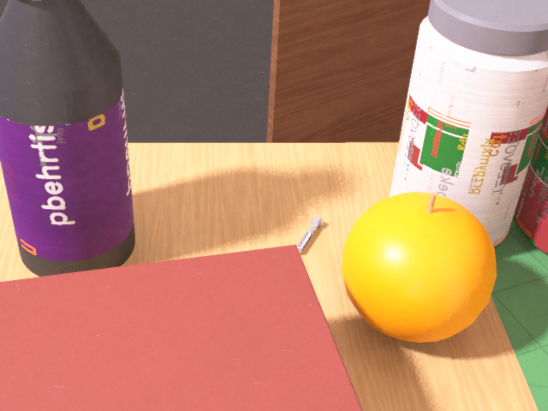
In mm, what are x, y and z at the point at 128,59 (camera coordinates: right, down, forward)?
(-422, -422, 2228)

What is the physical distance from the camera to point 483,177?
0.383 m

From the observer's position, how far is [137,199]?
1.484 ft

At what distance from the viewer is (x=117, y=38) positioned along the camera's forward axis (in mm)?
2326

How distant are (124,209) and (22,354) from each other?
0.399ft

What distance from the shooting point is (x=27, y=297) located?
1.004 ft

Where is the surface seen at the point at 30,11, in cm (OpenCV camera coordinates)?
(-10.2, -8.1, 32.2)

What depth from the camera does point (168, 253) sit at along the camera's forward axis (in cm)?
41.7

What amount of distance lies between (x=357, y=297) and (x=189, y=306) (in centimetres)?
8.6

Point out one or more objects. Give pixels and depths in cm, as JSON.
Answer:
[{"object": "bolt", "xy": [310, 232], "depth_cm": 42.9}]

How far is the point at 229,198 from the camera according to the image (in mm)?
457

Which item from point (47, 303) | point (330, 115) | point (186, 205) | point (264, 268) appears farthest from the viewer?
point (330, 115)

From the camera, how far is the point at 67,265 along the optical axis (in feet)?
1.273

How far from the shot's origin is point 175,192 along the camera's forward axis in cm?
45.9

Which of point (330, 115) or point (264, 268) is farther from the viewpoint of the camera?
point (330, 115)

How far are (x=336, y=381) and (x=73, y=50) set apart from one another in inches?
6.94

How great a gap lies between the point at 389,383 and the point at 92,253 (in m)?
0.159
